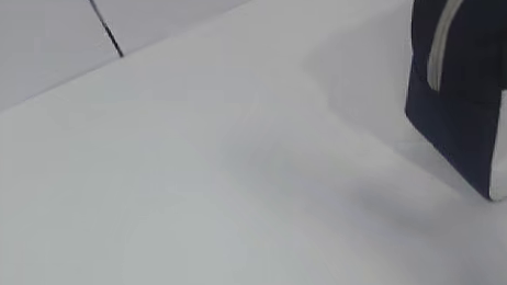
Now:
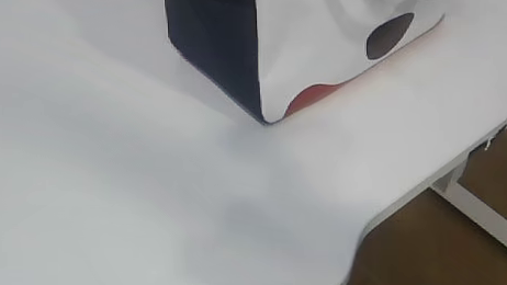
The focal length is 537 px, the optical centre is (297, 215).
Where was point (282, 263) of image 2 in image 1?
out of view
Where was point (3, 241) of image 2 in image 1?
out of view
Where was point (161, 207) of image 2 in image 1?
out of view
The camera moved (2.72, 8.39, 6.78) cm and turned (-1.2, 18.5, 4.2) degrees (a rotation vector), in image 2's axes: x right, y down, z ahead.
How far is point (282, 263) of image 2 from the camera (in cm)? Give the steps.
Match in image 1: out of view, so can't triangulate
Depth ~ 28.3 cm
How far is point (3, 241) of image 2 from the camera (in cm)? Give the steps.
Match in image 1: out of view, so can't triangulate
Depth ~ 28.1 cm
